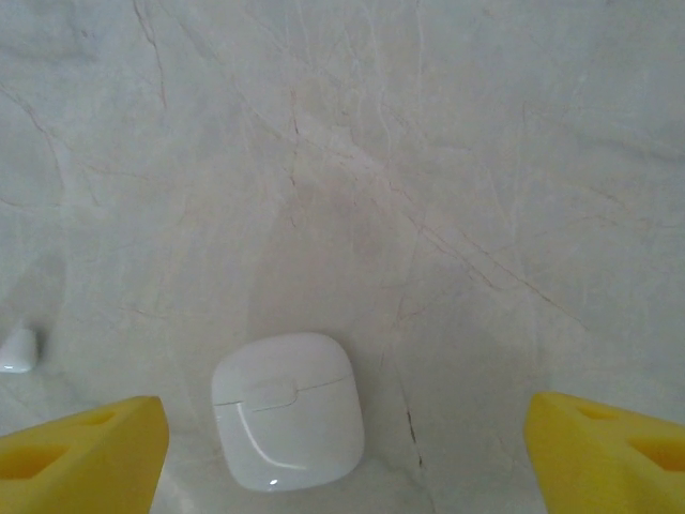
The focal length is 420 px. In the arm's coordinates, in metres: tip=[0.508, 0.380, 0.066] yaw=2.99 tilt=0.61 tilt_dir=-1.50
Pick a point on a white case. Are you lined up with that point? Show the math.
White case: pixel (287, 409)
Spot straight below the gripper: (361, 390)
Offset right in the picture: about -0.022 m
Offset up in the picture: about -0.004 m
Picture right, in the arm's axes = (cos(yaw), sin(yaw)) = (cos(2.99), sin(2.99)) = (-0.989, 0.151)
Picture up, in the arm's axes = (-sin(yaw), cos(yaw)) = (-0.151, -0.989)
Move = offset right * picture right + offset up * picture up = -0.022 * (-0.989, 0.151) + (-0.004) * (-0.151, -0.989) = (0.022, 0.001) m
Target = tip + move = (0.508, 0.380) + (0.022, 0.001) = (0.530, 0.381) m
Length of the move = sqrt(0.022^2 + 0.001^2) = 0.022 m
Lined up (within 0.02 m)? 0.022 >= 0.02, so no
